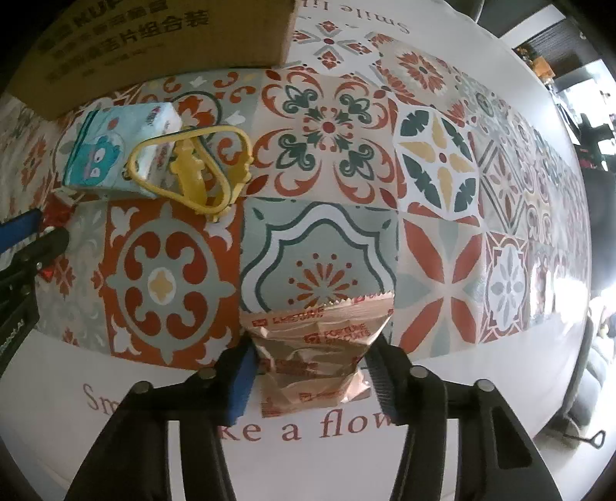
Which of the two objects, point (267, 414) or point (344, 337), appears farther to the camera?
point (267, 414)

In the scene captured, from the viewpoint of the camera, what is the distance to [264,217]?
0.415 ft

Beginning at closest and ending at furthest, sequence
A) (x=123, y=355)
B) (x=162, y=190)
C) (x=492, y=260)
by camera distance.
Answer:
(x=162, y=190) → (x=123, y=355) → (x=492, y=260)

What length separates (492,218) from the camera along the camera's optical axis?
162mm

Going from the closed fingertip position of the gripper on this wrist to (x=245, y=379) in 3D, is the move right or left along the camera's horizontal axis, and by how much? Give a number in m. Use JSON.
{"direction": "left", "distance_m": 0.028}

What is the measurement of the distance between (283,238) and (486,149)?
0.211 metres

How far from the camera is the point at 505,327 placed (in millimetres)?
170

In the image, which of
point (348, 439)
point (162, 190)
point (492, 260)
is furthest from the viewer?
point (492, 260)

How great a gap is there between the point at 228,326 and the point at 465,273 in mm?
170

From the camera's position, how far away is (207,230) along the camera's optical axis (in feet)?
0.395

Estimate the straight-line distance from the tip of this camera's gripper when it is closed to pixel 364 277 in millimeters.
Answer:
43

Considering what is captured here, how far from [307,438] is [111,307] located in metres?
0.157

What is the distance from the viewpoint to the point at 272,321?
9.5cm

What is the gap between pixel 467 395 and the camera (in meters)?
0.063

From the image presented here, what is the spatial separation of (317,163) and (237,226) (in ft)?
0.193

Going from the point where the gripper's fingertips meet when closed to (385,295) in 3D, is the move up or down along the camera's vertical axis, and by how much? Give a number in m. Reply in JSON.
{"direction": "up", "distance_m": 0.023}

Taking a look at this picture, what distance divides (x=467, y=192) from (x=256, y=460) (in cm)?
26.4

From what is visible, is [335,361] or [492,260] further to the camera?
[492,260]

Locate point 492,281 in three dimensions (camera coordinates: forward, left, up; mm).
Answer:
(163, -158, -14)

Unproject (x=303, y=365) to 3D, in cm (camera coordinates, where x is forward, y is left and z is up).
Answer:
(10.0, 0.3, -4.5)

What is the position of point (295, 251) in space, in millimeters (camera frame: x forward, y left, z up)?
(130, 9, 8)

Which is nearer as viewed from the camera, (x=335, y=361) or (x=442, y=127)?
(x=335, y=361)

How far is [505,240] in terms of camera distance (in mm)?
167

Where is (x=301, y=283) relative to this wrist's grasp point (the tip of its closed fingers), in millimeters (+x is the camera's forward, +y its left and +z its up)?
(2, 7, 27)

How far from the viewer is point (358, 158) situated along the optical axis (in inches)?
5.37

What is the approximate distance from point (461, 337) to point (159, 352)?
0.216 metres

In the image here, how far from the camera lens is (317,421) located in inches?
5.32
